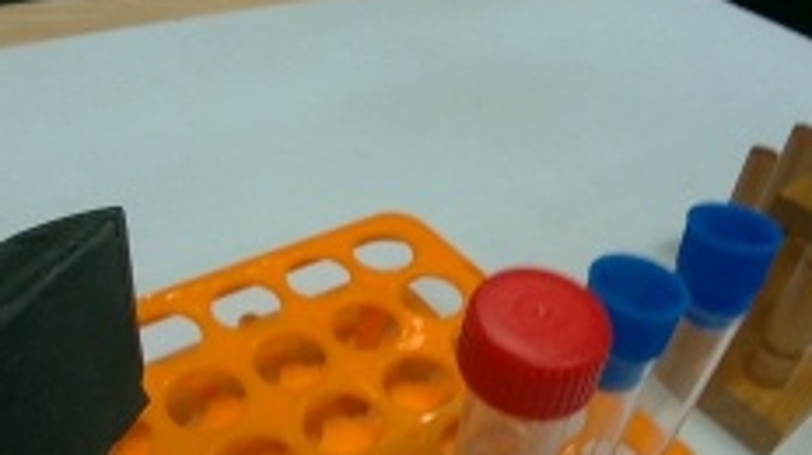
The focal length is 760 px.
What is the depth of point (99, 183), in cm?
30.6
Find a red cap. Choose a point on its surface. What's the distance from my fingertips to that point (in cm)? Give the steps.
Where the fingertips would meet: at (503, 255), depth ≈ 11.2 cm
Red cap: at (533, 337), depth ≈ 10.3 cm
Ahead = object depth - fingertip depth = 10.3 - 11.2 = -0.9 cm
Right of the fingertips ≈ 0.3 cm
Down from the fingertips ≈ 1.1 cm
Distance = √(ahead² + right² + down²) = √((-0.9)² + 0.3² + 1.1²) = 1.5 cm
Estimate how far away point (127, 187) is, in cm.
30.6
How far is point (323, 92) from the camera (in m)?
0.391
